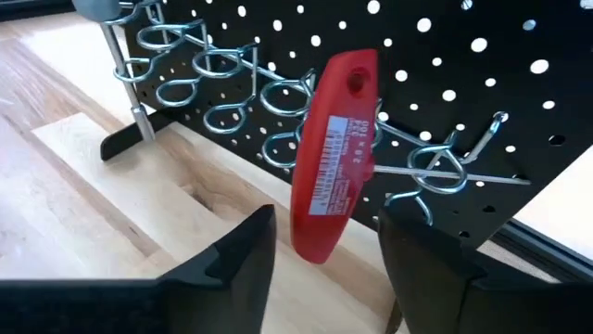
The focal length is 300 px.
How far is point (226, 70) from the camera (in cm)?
20.6
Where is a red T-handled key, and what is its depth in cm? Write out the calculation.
Position in the image: (334, 166)
Endpoints: (317, 263), (354, 51)
Span in the image = √((354 - 317)² + (263 - 51)²) = 215 px
True span ≈ 7.5 cm
Depth = focal length · true span / span in the image = 300 · 7.5 / 215 = 10.5 cm
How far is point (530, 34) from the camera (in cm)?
11.8
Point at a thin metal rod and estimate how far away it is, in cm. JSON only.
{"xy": [449, 174], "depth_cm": 15.3}
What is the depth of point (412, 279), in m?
0.078
